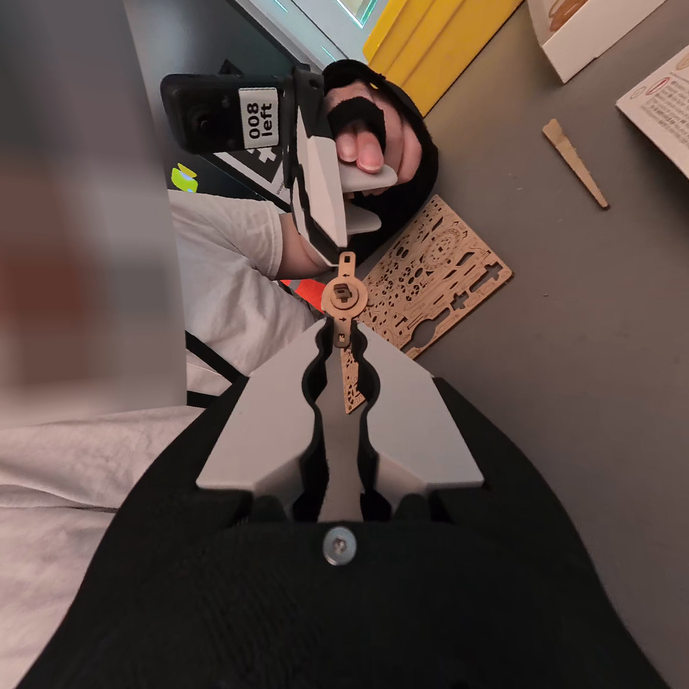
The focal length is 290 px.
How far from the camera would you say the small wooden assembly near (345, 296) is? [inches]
It's about 6.2 inches away.

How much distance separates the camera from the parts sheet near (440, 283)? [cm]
Roughly 23.8 centimeters from the viewpoint.

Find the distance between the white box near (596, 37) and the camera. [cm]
18.8 centimeters, roughly.

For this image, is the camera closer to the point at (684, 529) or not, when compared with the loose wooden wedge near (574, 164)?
Yes.

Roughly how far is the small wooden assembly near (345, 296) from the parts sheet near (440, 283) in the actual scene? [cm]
It comes to 11.6 centimeters.

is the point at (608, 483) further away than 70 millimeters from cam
Yes.

